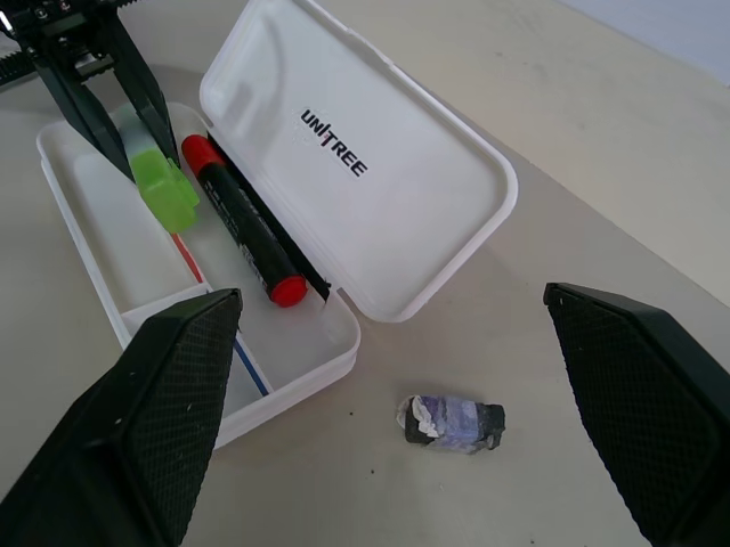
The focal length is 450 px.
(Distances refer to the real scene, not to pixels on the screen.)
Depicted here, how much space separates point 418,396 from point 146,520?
0.413 ft

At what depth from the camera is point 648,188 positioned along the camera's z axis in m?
0.344

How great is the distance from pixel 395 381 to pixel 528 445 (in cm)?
6.1

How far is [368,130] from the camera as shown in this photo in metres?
0.200

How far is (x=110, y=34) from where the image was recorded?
0.692 feet

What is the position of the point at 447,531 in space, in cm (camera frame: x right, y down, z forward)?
(3.1, 9.3, 16.1)

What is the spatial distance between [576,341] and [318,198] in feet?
0.474

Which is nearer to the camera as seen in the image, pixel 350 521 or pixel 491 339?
pixel 350 521

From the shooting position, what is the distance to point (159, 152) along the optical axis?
0.660ft

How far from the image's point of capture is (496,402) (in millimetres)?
198

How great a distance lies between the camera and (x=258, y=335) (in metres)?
0.193

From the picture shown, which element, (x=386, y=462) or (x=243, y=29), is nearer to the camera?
(x=386, y=462)

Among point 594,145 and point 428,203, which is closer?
point 428,203

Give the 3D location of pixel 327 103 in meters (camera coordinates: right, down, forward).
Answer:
(-0.016, -0.082, 0.214)

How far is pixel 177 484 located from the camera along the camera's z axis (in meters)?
0.068

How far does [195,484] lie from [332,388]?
114mm

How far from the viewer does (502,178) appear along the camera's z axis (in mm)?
166

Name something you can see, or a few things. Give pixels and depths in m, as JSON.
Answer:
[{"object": "red marker", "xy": [242, 217], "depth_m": 0.210}, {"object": "open pencil case", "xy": [376, 217], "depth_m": 0.193}]
